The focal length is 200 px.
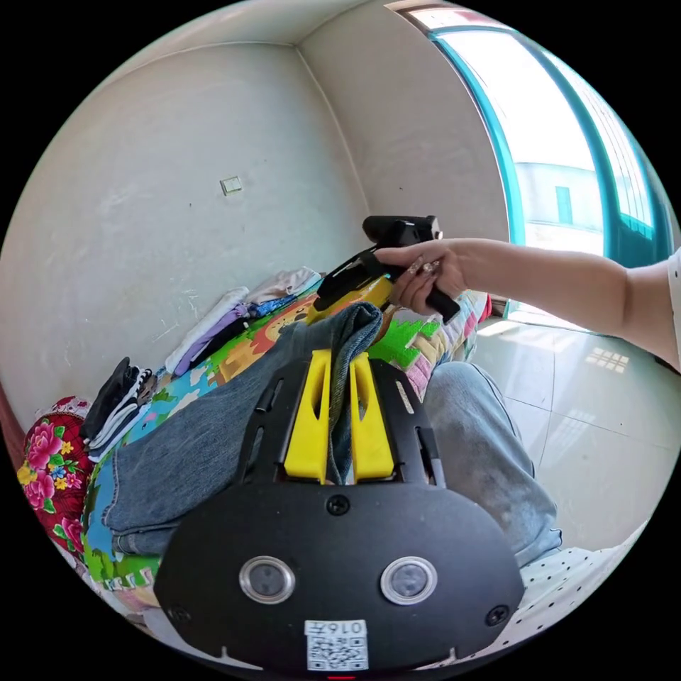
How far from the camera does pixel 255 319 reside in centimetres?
92.2

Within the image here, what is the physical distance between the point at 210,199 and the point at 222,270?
45.1 cm

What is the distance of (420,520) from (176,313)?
130.4 cm

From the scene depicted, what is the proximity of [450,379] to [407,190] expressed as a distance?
1633 mm

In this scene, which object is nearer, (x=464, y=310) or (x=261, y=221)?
(x=464, y=310)

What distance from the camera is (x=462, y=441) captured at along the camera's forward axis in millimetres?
282

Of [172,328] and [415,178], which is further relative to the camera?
[415,178]

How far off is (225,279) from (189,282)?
0.707 ft

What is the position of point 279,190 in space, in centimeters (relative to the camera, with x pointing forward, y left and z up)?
(106.9, 43.2, 107.0)

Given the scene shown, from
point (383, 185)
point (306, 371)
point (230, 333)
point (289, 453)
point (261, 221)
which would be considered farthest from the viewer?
point (383, 185)

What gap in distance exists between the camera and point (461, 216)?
1.148 m

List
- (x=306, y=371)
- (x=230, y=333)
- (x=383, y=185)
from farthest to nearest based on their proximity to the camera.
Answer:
(x=383, y=185), (x=230, y=333), (x=306, y=371)

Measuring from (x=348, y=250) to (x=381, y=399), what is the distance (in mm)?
1740

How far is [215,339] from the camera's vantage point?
0.760 m

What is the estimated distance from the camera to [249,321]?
2.906ft

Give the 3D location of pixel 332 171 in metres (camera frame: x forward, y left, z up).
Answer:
(1.259, 0.093, 1.449)

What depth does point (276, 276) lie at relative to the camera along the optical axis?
1.151 meters

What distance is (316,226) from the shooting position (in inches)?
52.82

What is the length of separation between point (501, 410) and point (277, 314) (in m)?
0.847

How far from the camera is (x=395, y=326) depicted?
0.423 metres

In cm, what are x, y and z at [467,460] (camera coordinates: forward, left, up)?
(26.4, -20.5, -18.5)

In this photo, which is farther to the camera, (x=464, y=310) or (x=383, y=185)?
(x=383, y=185)

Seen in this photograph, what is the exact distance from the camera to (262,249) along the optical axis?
113.5cm
